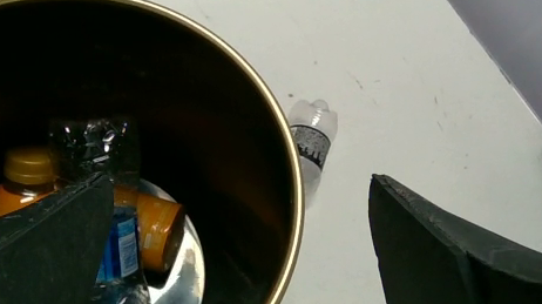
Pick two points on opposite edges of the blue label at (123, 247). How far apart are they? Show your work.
Real size ≈ 5.3 cm
Edge pixels: (116, 278), (133, 209)
Size in pixels = √((133 − 116)² + (278 − 209)²) = 71 px
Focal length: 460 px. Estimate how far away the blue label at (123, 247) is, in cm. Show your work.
Distance = focal length × real size ÷ size in pixels = 460 × 5.3 ÷ 71 = 34.3 cm
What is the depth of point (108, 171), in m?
0.33
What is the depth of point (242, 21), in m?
0.65
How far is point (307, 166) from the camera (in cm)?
50.9
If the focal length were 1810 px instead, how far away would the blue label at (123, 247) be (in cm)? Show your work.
Distance = focal length × real size ÷ size in pixels = 1810 × 5.3 ÷ 71 = 135.1 cm
